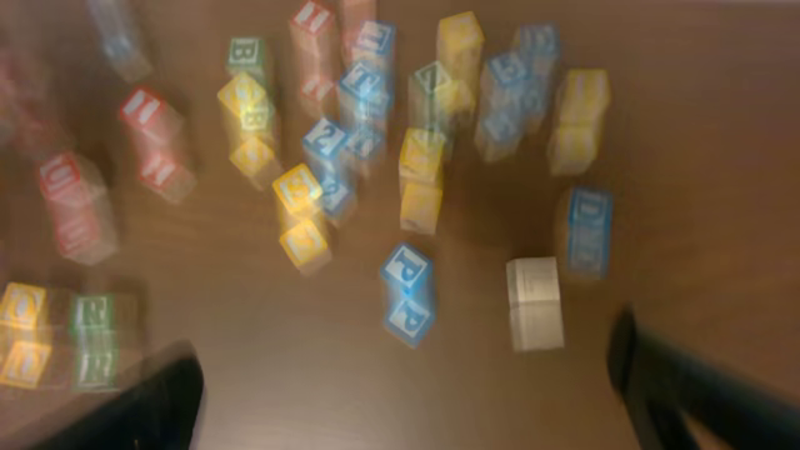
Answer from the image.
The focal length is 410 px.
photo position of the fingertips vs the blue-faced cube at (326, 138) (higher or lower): lower
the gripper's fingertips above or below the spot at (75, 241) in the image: below
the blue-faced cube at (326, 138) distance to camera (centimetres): 36
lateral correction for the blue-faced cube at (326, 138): left
